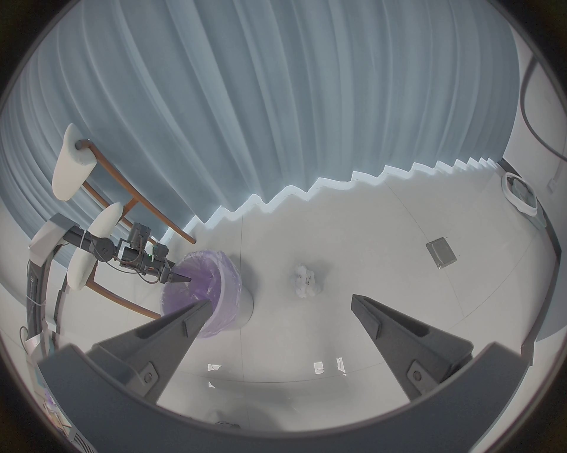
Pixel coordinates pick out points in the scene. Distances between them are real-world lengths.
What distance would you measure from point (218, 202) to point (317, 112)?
0.68 metres

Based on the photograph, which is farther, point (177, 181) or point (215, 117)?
point (177, 181)

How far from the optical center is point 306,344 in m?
0.40

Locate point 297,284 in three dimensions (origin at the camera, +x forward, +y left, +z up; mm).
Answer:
(489, -50, -192)

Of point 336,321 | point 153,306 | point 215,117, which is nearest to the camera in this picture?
point 336,321

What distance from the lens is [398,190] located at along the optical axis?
0.68 meters

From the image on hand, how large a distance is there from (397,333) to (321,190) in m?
0.80

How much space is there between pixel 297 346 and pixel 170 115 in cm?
88.9

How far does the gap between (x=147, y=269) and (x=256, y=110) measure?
0.64m

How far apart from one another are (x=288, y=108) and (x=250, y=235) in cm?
56.7

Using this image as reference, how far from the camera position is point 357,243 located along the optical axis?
57.1 centimetres

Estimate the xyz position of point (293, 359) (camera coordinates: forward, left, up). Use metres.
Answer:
(0.381, -0.035, -0.412)

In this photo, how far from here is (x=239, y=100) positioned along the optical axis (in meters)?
0.43

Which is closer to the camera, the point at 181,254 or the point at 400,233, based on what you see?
the point at 400,233

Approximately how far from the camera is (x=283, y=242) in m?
0.66

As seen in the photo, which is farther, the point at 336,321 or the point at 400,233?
the point at 400,233

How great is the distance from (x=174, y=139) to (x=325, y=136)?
66.1 cm

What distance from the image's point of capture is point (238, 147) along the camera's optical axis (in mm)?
579

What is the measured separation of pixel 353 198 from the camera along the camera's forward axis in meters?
0.71

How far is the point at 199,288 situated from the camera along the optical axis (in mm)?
420

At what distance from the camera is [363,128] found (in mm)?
543

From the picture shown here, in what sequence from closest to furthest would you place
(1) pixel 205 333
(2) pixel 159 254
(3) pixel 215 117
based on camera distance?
(1) pixel 205 333
(2) pixel 159 254
(3) pixel 215 117

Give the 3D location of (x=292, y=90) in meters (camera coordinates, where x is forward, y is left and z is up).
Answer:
(0.413, -0.033, 0.465)
